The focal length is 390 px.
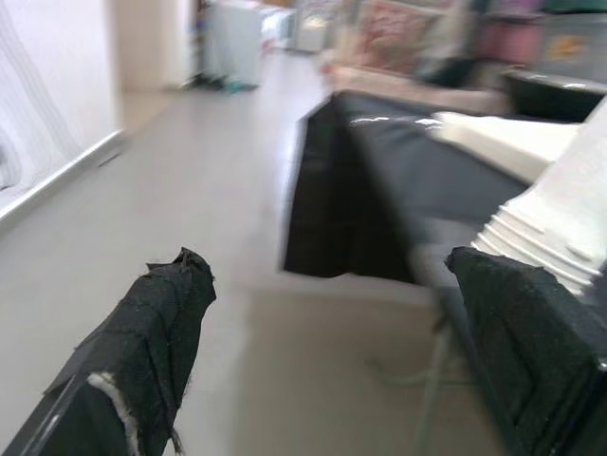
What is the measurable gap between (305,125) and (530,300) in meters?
0.889

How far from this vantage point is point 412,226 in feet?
1.241

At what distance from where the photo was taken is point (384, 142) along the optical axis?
57.4 cm

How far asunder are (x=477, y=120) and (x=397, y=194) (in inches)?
10.86

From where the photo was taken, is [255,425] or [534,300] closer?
[534,300]

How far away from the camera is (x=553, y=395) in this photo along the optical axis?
0.213 feet

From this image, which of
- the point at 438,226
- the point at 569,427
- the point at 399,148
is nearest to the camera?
the point at 569,427

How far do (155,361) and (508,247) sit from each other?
0.221m

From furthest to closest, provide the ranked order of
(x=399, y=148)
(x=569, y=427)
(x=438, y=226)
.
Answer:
(x=399, y=148) → (x=438, y=226) → (x=569, y=427)

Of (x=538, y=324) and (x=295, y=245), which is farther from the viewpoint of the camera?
(x=295, y=245)

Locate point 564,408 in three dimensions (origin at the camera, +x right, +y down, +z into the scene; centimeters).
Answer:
(4.2, 2.9, 6.3)

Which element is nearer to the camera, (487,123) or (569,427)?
(569,427)

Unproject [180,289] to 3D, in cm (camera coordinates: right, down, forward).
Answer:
(-2.7, 1.3, 8.3)

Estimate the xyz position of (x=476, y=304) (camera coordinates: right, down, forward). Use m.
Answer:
(0.040, 0.018, 0.091)

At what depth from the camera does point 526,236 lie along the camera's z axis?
0.755 ft

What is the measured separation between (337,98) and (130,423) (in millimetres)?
864

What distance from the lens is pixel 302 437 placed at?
863 millimetres

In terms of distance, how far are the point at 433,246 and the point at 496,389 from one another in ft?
0.890

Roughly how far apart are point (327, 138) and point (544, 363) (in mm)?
870

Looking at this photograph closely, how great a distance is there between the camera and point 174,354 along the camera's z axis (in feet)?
0.247

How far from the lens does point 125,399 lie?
0.199 ft

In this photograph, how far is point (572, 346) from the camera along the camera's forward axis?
0.203 feet

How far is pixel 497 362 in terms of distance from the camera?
0.264 ft
